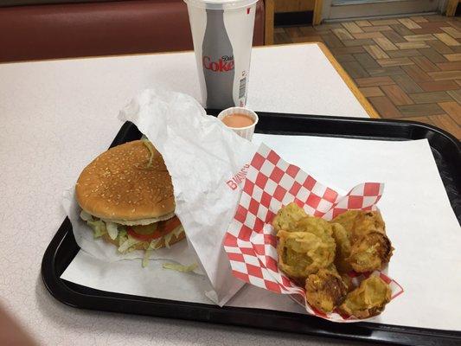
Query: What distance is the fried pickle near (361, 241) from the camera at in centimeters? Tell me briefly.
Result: 58.5 cm or so.
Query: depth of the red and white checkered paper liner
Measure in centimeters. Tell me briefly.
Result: Estimated at 66.2 cm.
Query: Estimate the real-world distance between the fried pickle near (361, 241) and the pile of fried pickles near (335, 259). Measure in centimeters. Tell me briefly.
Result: About 4.1 cm, straight-line.
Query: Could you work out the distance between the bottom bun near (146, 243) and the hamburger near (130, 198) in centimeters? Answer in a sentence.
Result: I get 5.5 cm.
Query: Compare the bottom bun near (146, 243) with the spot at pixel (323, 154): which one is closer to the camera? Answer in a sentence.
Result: The bottom bun near (146, 243) is the nearer one.
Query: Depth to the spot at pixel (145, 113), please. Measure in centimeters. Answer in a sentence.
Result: The camera is 68.1 cm from the spot at pixel (145, 113).
